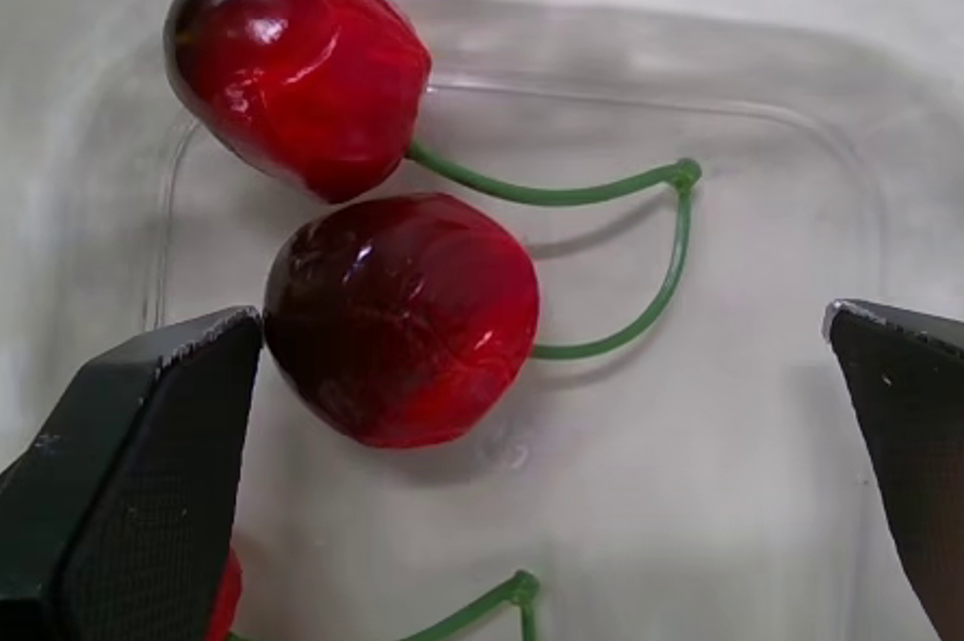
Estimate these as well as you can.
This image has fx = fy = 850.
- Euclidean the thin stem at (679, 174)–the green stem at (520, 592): 6.2cm
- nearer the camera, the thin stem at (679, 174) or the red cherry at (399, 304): the red cherry
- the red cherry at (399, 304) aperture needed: 3.0cm
